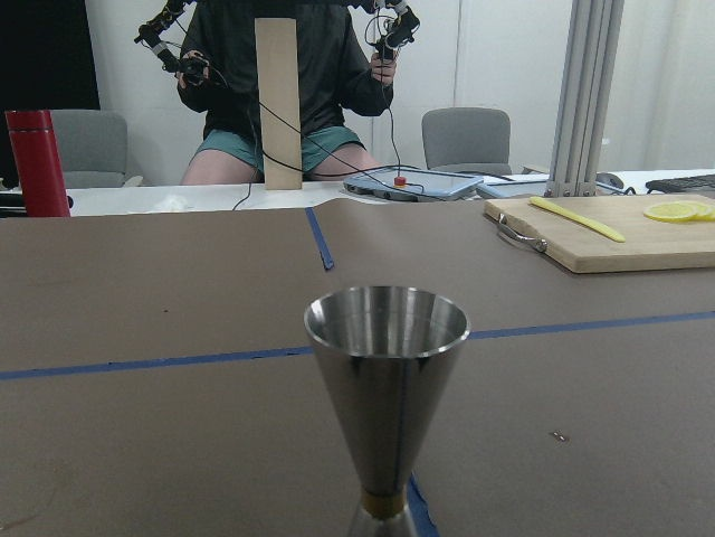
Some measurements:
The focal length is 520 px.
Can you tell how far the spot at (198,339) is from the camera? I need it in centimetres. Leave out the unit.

38.2

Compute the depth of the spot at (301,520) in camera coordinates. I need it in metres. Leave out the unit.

0.229

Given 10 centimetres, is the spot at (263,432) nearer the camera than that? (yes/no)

No

